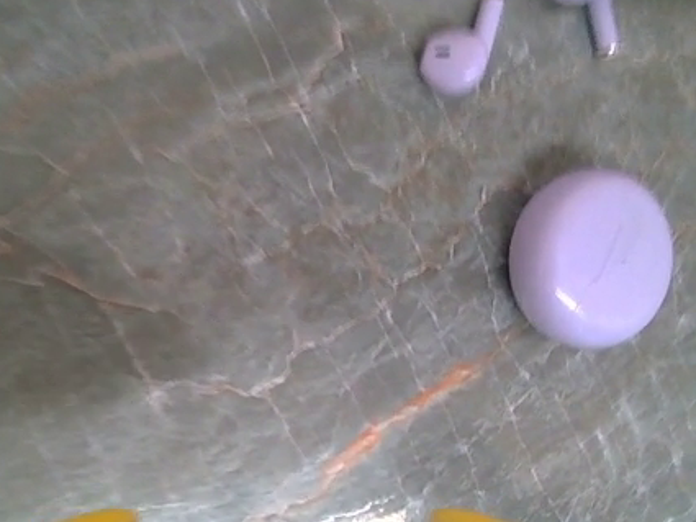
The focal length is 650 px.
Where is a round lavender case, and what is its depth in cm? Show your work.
Position in the image: (592, 251)
Edges: (591, 169), (591, 347)
Span in pixels = 347 - 169 = 178 px
Physical span ≈ 4.8 cm
Distance = focal length · physical span / span in pixels = 650 · 4.8 / 178 = 17.5 cm
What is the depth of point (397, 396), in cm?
17.2
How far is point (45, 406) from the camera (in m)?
0.141
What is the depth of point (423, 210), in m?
0.171
